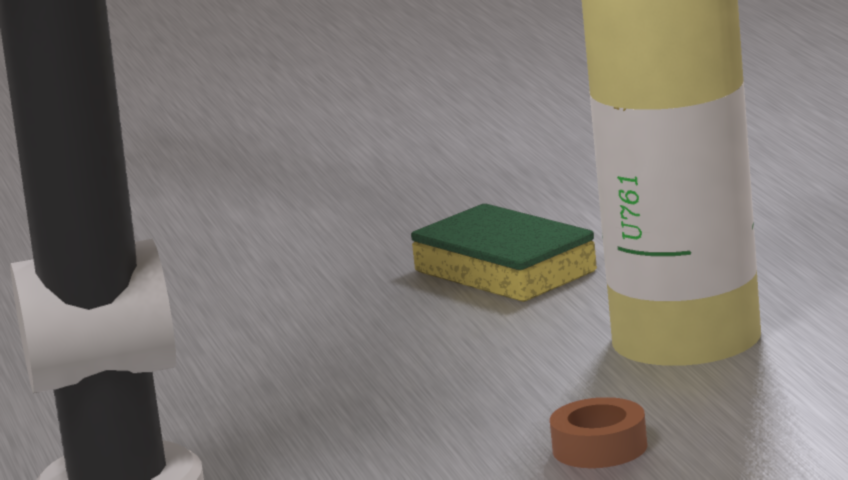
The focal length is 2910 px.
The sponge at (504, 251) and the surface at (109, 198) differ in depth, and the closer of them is the surface at (109, 198).
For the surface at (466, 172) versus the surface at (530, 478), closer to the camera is the surface at (530, 478).
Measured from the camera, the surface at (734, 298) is 1.7 m away.
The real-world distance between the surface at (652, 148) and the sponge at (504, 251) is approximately 0.2 m.
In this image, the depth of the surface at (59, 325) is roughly 1.5 m.
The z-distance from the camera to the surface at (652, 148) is 1.6 m.
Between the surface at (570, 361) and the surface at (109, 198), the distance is 0.4 m.
